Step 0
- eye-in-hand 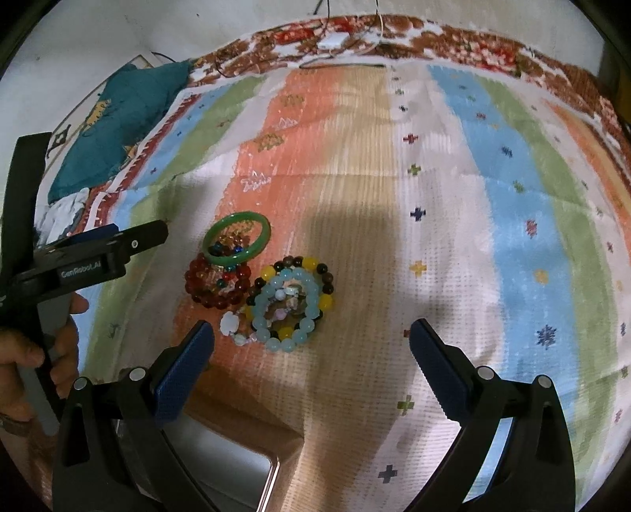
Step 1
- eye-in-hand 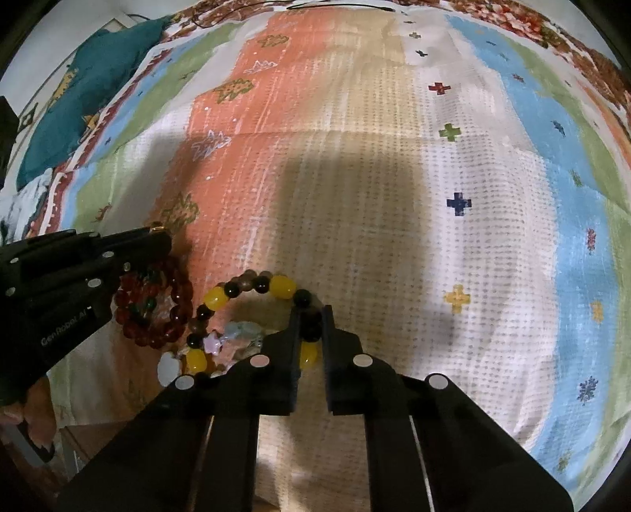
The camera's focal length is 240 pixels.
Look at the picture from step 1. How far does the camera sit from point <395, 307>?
0.118 m
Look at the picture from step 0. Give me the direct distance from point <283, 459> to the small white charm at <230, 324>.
0.128 m
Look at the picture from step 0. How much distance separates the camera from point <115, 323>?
0.227 m
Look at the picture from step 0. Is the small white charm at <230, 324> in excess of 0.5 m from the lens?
nope
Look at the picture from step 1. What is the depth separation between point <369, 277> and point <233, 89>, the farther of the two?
0.059 m
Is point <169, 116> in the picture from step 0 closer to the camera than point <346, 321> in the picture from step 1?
nope
